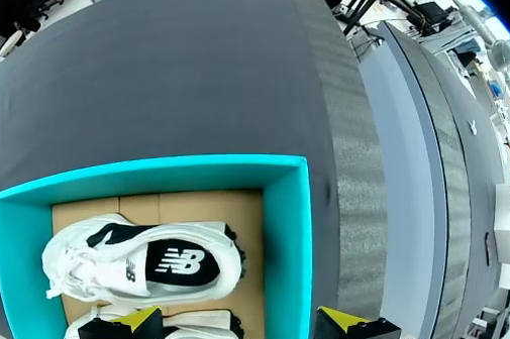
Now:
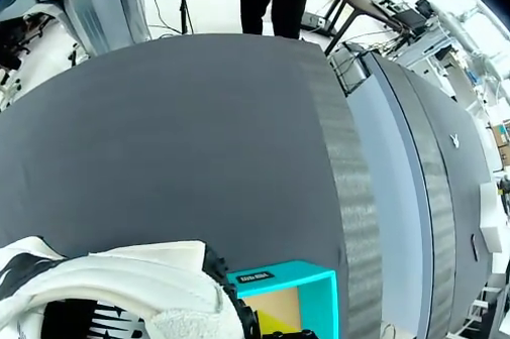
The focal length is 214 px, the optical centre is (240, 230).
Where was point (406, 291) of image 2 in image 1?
[411, 282]
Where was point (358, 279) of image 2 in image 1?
[353, 237]
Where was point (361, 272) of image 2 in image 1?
[357, 228]
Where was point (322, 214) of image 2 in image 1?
[307, 135]
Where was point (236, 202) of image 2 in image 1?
[194, 104]
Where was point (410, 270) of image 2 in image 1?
[418, 257]
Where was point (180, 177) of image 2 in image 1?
[139, 81]
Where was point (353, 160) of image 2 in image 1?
[352, 93]
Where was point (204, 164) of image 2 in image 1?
[167, 70]
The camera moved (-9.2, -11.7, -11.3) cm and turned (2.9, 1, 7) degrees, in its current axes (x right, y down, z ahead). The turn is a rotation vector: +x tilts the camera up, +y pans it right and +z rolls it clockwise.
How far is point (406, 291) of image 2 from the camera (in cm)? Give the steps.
Match in image 1: (411, 282)
Lens distortion: too large to triangulate
Depth ≈ 65.3 cm
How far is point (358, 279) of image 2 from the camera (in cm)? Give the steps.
Match in image 1: (353, 237)
Lens distortion: too large to triangulate
Depth ≈ 44.9 cm
